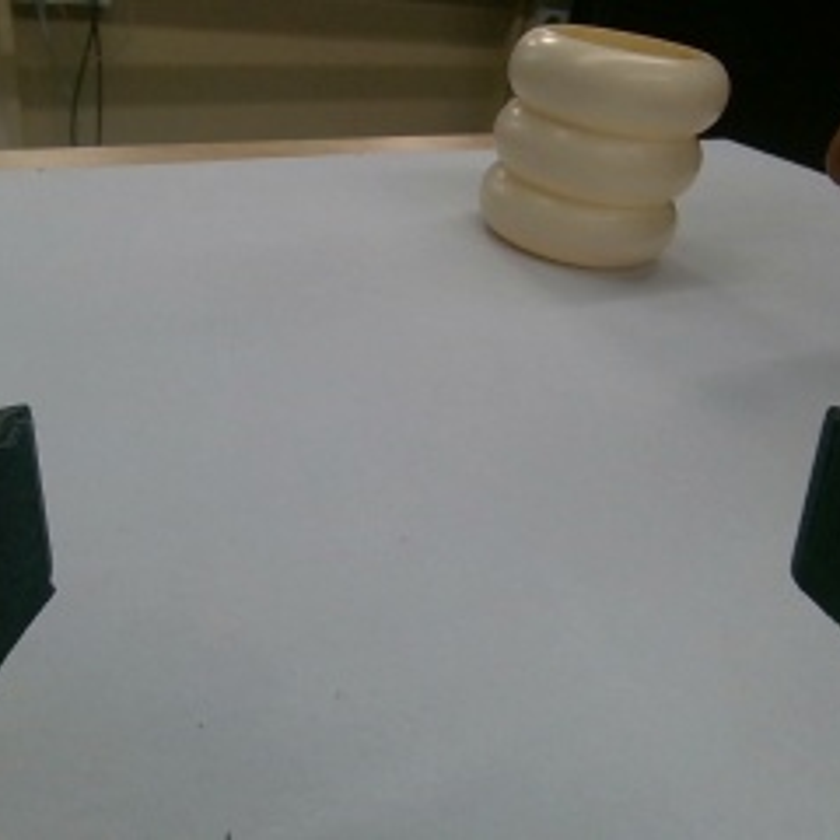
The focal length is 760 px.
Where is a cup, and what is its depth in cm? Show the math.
Location: (600, 148)
Opposite edges: (495, 125), (696, 170)
Size in pixels = sqrt((696 - 495)^2 + (170 - 125)^2) = 206 px
Actual size ≈ 9.8 cm
Depth = focal length * actual size / size in pixels = 760 * 9.8 / 206 = 36.2 cm
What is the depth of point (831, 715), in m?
0.178
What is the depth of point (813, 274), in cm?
42.4
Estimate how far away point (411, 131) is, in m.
1.778
